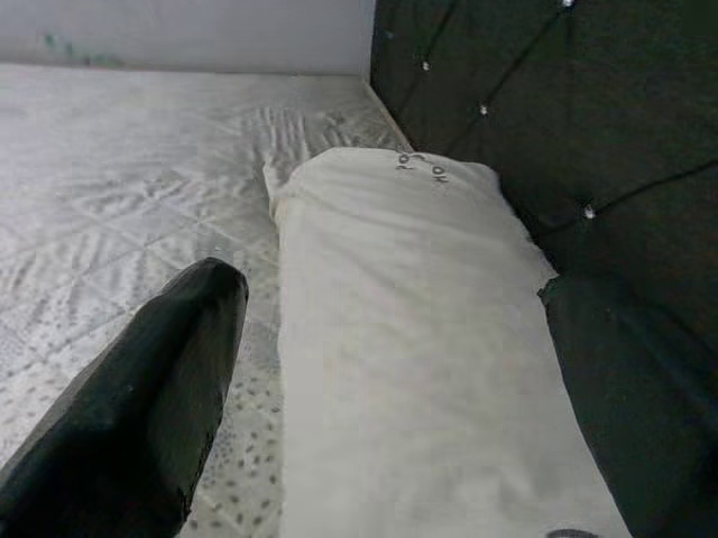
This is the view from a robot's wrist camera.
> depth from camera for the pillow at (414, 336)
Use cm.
approx. 37.8 cm
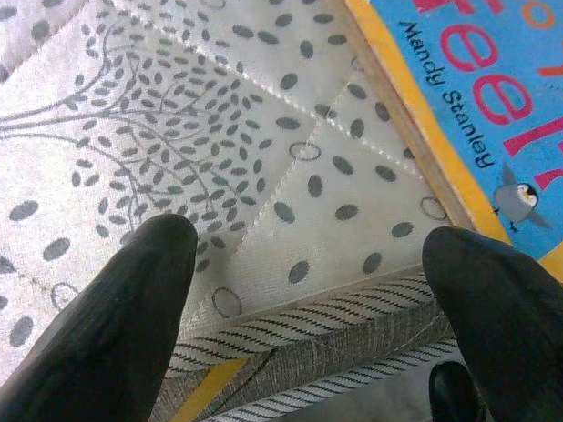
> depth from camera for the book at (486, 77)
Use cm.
approx. 14.9 cm
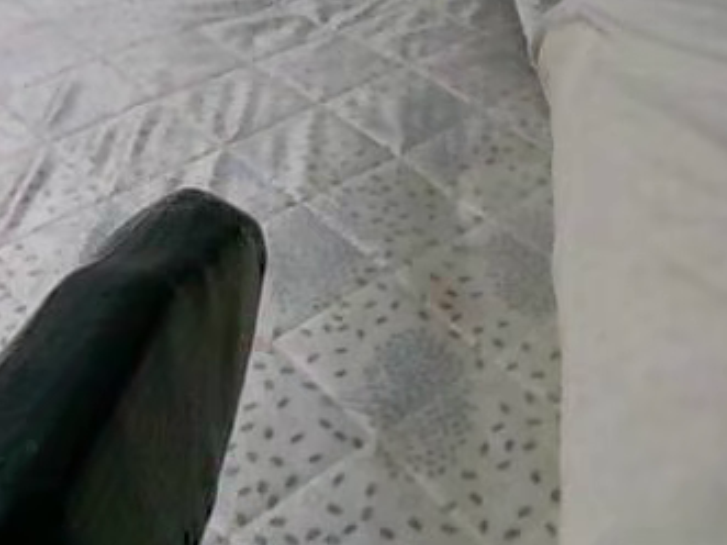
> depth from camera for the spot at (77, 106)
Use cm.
approx. 80.1 cm
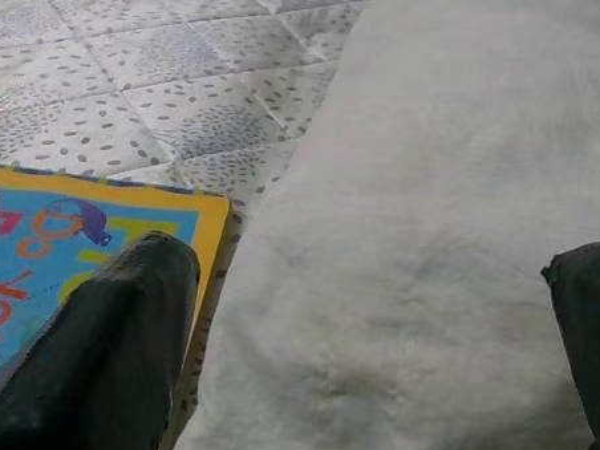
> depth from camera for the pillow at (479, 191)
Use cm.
approx. 17.5 cm
